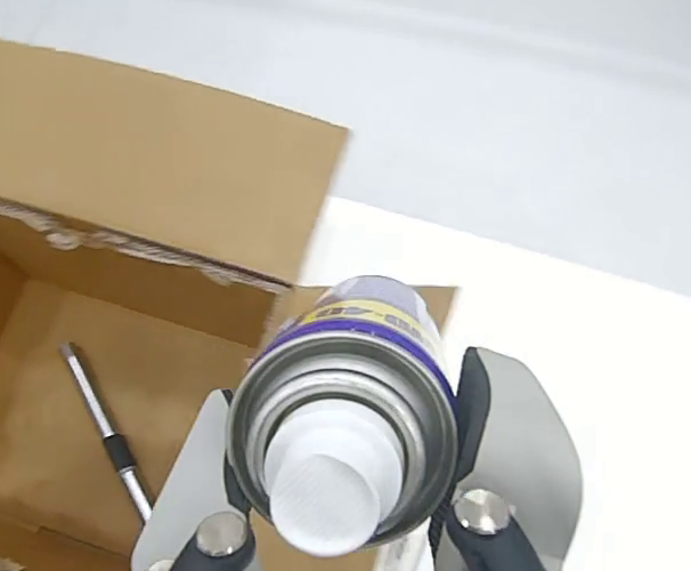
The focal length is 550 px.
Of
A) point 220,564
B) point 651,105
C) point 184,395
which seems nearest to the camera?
point 220,564

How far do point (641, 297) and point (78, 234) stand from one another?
50.3cm

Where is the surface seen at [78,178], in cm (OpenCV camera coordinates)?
(-18.7, -7.2, 40.4)

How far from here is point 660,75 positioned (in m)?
1.480

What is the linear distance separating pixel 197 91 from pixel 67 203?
4.74 inches

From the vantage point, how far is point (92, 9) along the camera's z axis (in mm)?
1554

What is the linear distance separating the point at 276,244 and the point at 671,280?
114.7 cm

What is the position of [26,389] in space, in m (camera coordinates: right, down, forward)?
(-0.289, 0.096, 0.502)

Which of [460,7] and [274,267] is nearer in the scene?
[274,267]

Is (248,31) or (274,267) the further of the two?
(248,31)

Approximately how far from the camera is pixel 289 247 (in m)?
0.377

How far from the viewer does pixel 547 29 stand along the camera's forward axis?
1.546 metres

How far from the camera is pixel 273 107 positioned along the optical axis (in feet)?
1.356

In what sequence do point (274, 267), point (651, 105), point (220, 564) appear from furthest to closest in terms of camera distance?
point (651, 105) > point (274, 267) > point (220, 564)

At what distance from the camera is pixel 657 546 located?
17.34 inches

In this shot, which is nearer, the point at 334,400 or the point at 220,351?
the point at 334,400

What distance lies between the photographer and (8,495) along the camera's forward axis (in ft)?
1.520

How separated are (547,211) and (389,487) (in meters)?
1.318

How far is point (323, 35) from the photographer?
1.526 meters

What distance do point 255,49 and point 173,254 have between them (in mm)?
1260

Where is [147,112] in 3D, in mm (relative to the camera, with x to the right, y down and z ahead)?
(-141, -120, 416)

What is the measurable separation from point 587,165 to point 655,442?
1.024 m

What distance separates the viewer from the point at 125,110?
0.418 meters
